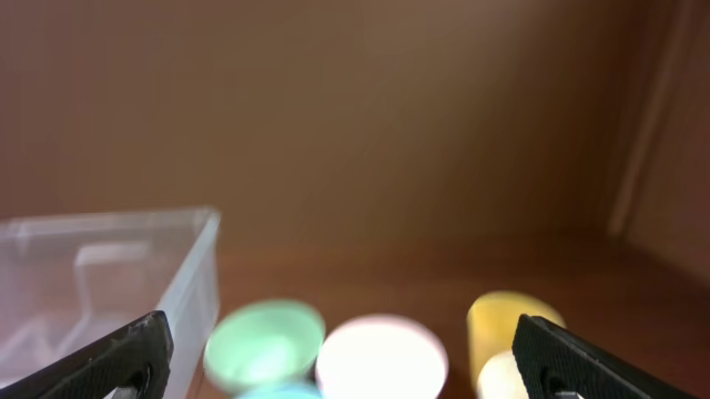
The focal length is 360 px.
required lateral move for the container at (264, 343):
Left.
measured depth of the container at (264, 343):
0.419m.
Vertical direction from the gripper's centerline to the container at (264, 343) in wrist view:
Down.
